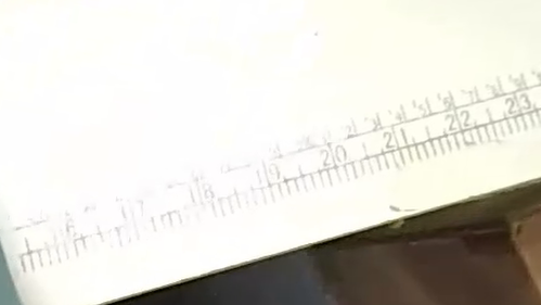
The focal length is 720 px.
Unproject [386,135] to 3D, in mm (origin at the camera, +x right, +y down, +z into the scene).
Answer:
(43, -7, 280)

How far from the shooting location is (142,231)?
25.5 centimetres

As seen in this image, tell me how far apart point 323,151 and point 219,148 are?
39 millimetres

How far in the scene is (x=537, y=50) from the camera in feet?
0.981

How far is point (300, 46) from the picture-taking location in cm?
28.0

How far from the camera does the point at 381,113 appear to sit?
11.09 inches

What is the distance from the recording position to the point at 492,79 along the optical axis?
0.960 ft

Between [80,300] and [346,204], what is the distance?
0.336 feet

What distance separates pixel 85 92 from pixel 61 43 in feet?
0.068

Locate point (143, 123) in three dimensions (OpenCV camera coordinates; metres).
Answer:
(-0.047, -0.011, 0.266)

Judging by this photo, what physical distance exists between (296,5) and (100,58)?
7.8 centimetres

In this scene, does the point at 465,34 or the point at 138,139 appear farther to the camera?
the point at 465,34

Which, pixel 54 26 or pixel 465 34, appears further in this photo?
pixel 465 34

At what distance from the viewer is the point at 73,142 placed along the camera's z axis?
0.260 meters

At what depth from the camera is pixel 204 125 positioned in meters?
0.270

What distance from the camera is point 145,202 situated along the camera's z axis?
0.258 m

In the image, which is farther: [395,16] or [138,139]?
[395,16]

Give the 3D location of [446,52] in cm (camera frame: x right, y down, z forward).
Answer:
(6.7, -3.9, 29.1)

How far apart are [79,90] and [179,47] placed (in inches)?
1.62

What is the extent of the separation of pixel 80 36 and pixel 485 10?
159 mm

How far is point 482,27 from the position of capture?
0.974 feet
